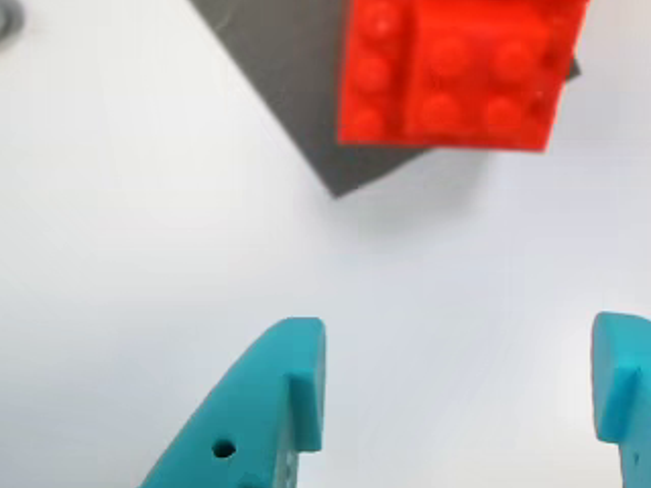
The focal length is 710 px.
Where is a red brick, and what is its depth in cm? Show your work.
Position in the image: (466, 19)
Endpoints: (348, 16), (579, 33)
Size in pixels = sqrt((579 - 348)**2 + (33 - 16)**2) = 232 px
Physical size ~ 2.9 cm
Depth = focal length * physical size / size in pixels = 710 * 2.9 / 232 = 8.9 cm
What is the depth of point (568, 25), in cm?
8.7
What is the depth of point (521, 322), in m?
0.144
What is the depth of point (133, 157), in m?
0.116
